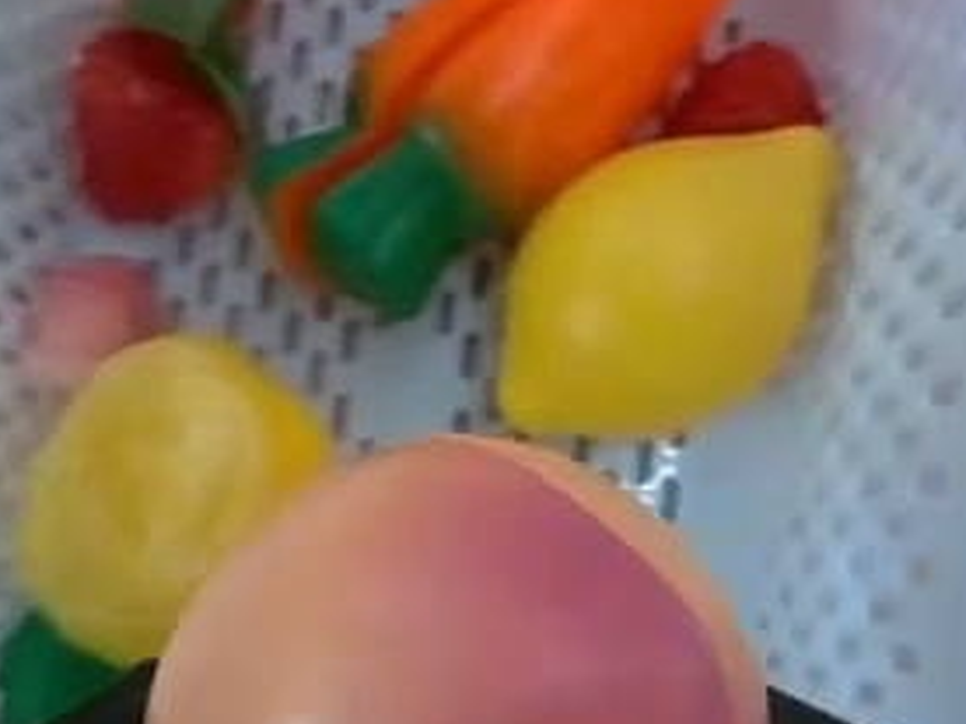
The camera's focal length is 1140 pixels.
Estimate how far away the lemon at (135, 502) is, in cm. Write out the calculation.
Physical size ≈ 5.3 cm
Edge pixels: (42, 606), (258, 367)
Apparent size = √((258 − 42)² + (606 − 367)²) = 322 px
Distance from the camera = focal length × physical size ÷ apparent size = 1140 × 5.3 ÷ 322 = 18.8 cm
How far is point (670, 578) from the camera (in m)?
0.083
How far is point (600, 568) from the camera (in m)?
0.082
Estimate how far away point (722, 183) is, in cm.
17.4
